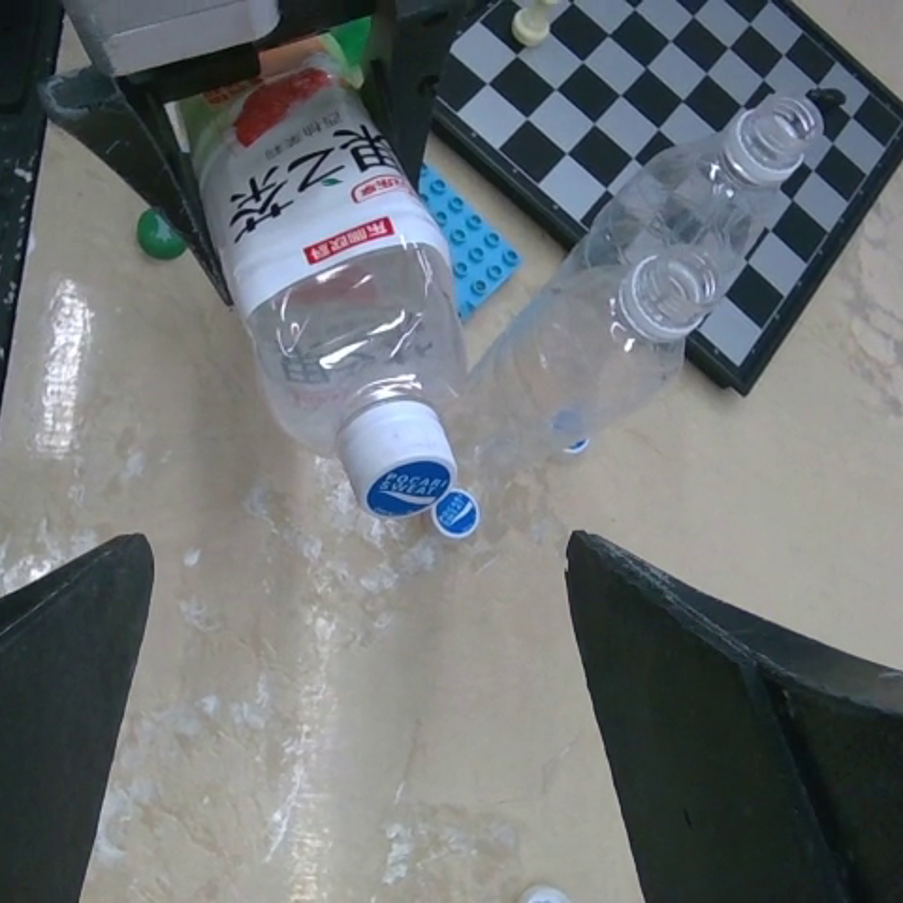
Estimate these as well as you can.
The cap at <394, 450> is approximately 0.028 m in width.
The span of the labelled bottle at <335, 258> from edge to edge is 0.063 m.
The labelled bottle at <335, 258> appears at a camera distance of 0.213 m.
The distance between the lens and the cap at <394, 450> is 0.199 m.
